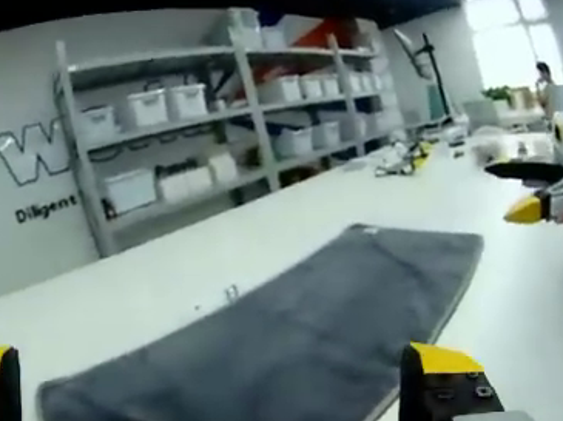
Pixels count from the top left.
what is distance of point column 147, row 363 to the camera
I need it in cm. Tell me briefly.
=> 39 centimetres, roughly.
I'd like the distance from the camera to point column 403, row 176. I need it in cm. Answer in a sentence.
=> That's 121 centimetres.
Say the depth of point column 125, row 13. I need it in cm. Answer in a sentence.
=> It's 246 centimetres away.
Does point column 159, row 332 or point column 330, row 28 sit farther from the camera? Answer in a sentence.
=> That would be point column 330, row 28.
Along the viewing direction, how far away is point column 252, row 148 in cm? Tell me briefly.
=> 336 centimetres.
Tell me how far into the scene point column 352, row 128 sits, measured from the camera. I need it in cm. Tell me briefly.
=> 386 centimetres.
